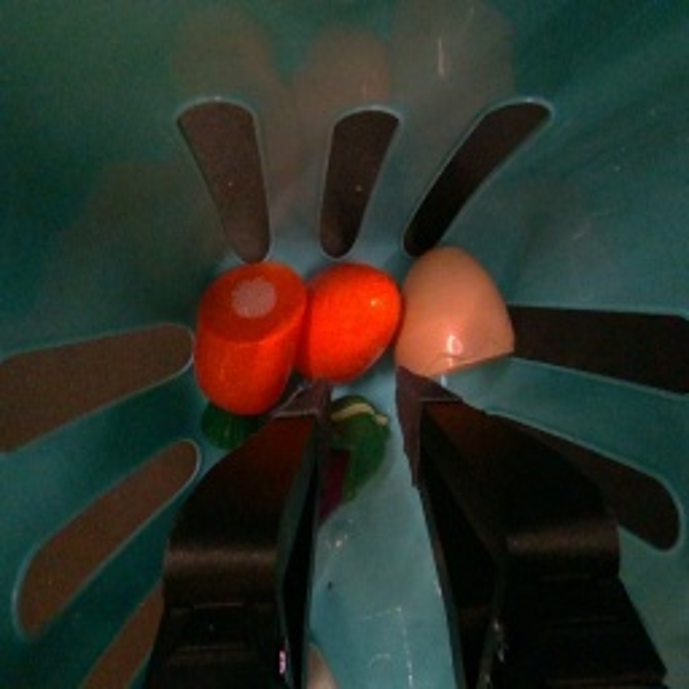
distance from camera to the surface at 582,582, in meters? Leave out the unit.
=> 0.071
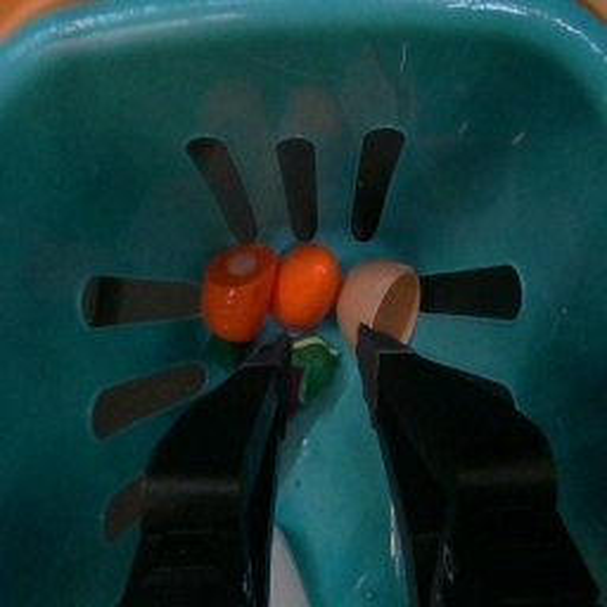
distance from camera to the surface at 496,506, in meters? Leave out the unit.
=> 0.070
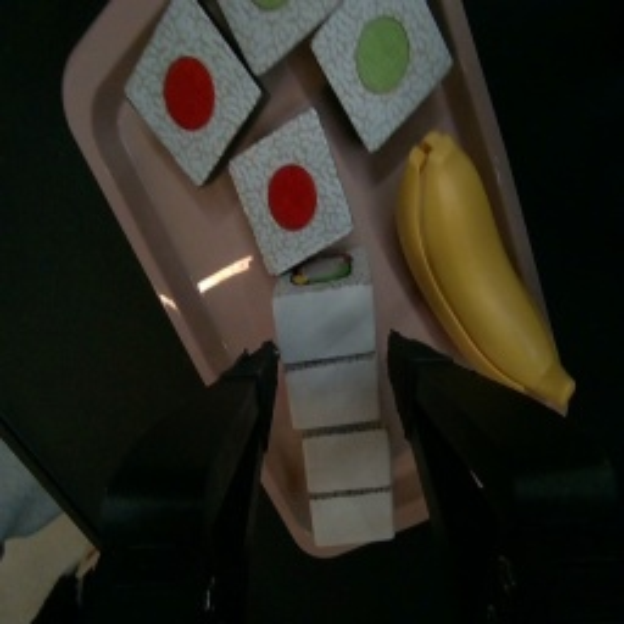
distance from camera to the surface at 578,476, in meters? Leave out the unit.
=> 0.071
